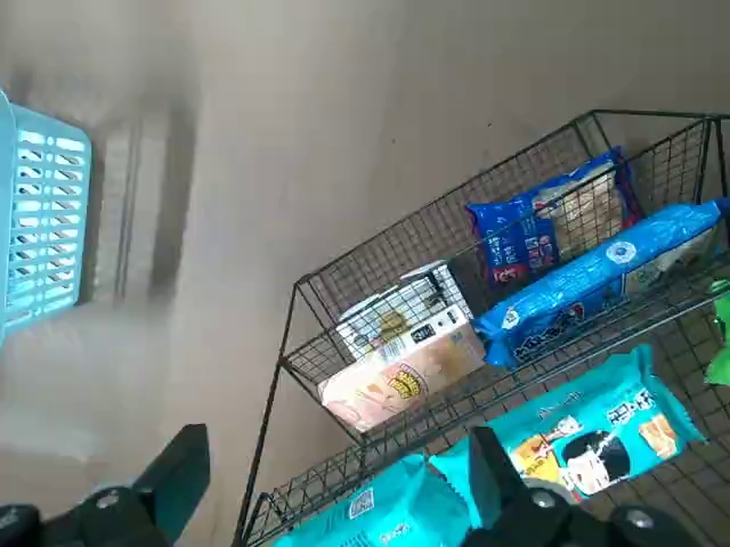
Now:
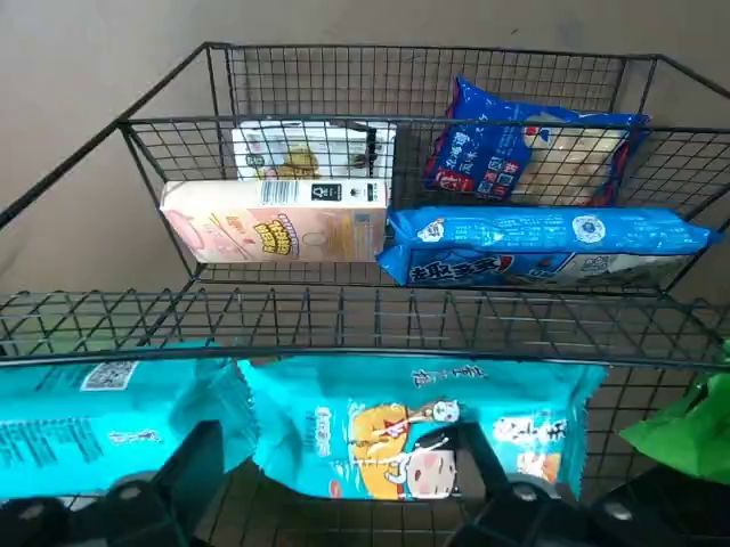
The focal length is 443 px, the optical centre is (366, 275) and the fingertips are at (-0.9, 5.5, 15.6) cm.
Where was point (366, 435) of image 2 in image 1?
[527, 463]
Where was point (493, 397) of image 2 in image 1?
[590, 400]
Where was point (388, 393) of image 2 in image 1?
[525, 431]
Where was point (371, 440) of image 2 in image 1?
[532, 465]
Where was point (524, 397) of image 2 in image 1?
[608, 389]
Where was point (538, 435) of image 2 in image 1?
[636, 408]
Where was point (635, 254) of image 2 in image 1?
[671, 249]
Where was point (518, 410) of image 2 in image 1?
[612, 399]
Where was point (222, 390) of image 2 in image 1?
[431, 485]
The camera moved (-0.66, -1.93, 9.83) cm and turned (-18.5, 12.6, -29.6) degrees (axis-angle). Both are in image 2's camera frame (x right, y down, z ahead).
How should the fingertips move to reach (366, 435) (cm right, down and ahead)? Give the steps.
In image 1: (527, 463)
Lens distortion: small
Without the rotation = (527, 463) rotated by (18.5, -12.6, 29.6) degrees = (352, 336)
Shift in y = 336 - 435 = -99 px
Pixels from centre = 336 - 275 = 61 px
Depth = (focal length * move down - pixels from centre * move ahead) / shift = (443 * (-1.93) - 61 * 9.83) / (-99) = (-854.99 - 599.63) / (-99) = -1454.62 / (-99) = 14.7 cm
Right of the camera = (x - centre x) * depth / focal length = (366 - 366) * 14.7 / 443 = 0.0 cm
Down from the camera = (y - centre y) * depth / focal length = (435 - 275) * 14.7 / 443 = 5.3 cm
Offset = (right, down, depth) - fingertips = (0.0, 5.3, 14.7) - (-0.9, 5.5, 15.6) = (0.9, -0.2, -0.9) cm
Would closing now pinch that exact spot? yes
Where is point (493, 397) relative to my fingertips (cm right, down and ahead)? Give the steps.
In image 1: (590, 400)
Lens distortion: small
Without the rotation = (590, 400) rotated by (18.5, -12.6, 29.6) degrees = (428, 315)
Shift in y = 315 - 397 = -82 px
Pixels from centre = 315 - 275 = 40 px
Depth = (focal length * move down - pixels from centre * move ahead) / shift = (443 * (-1.93) - 40 * 9.83) / (-82) = (-854.99 - 393.2) / (-82) = -1248.19 / (-82) = 15.2 cm
Right of the camera = (x - centre x) * depth / focal length = (493 - 366) * 15.2 / 443 = 4.4 cm
Down from the camera = (y - centre y) * depth / focal length = (397 - 275) * 15.2 / 443 = 4.2 cm
Offset = (right, down, depth) - fingertips = (4.4, 4.2, 15.2) - (-0.9, 5.5, 15.6) = (5.3, -1.3, -0.4) cm
Would closing now pinch that exact spot? no
